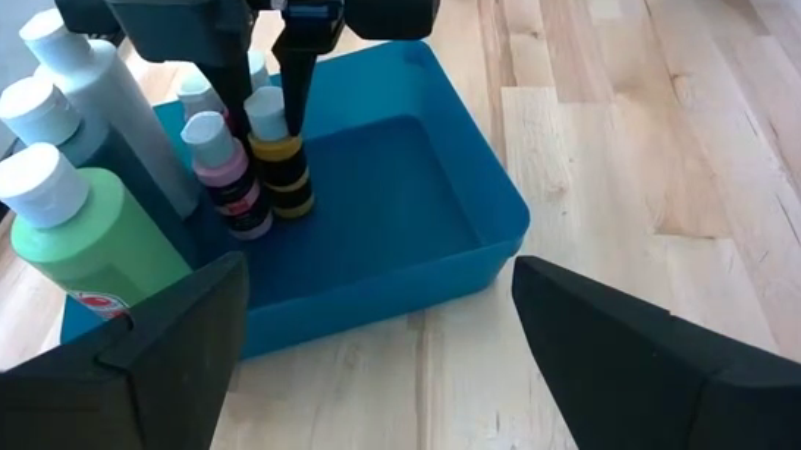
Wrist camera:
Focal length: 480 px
Prompt: Is moving the gripper left a move toward the yellow bottle at (279, 172)?
Response: yep

Prompt: In image coordinates, is the green bottle at (87, 236) located right or left of the pink bottle at (220, 176)?
Response: left

